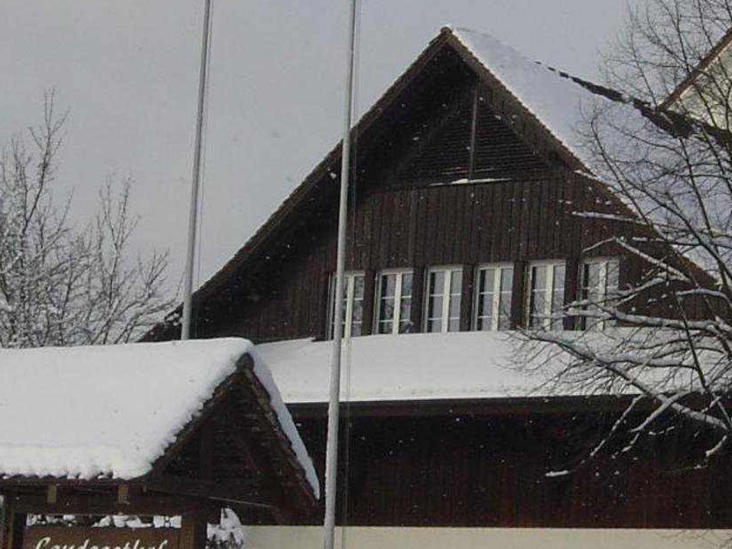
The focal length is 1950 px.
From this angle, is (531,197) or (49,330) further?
(49,330)

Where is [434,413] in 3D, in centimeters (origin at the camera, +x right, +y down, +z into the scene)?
(109, 221, 3091)

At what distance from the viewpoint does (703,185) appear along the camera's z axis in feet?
102

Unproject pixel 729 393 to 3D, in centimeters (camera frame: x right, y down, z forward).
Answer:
(543, 178, 2879)

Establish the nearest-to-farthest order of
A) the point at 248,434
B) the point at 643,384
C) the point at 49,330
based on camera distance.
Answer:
the point at 248,434, the point at 643,384, the point at 49,330

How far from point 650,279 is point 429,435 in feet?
20.3

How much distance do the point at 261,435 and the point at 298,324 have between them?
870 inches

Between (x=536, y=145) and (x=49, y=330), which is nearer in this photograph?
(x=536, y=145)

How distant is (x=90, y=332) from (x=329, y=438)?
561 inches

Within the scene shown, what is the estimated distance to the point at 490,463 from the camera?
105ft

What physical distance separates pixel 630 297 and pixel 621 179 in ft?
5.73

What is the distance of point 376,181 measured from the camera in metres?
35.2

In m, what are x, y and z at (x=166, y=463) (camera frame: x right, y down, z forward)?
(-1.27, 1.21, 12.56)

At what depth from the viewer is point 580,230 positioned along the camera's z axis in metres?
32.0

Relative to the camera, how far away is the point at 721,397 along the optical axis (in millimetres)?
27698

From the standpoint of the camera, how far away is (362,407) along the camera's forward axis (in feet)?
104

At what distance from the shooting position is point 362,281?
35031 mm

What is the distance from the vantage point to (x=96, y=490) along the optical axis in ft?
43.8

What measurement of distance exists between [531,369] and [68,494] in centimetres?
1620

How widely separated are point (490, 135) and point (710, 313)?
6067 mm

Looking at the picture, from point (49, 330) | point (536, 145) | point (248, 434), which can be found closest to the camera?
point (248, 434)

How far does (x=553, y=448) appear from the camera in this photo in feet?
103

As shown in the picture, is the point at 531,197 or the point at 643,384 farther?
the point at 531,197
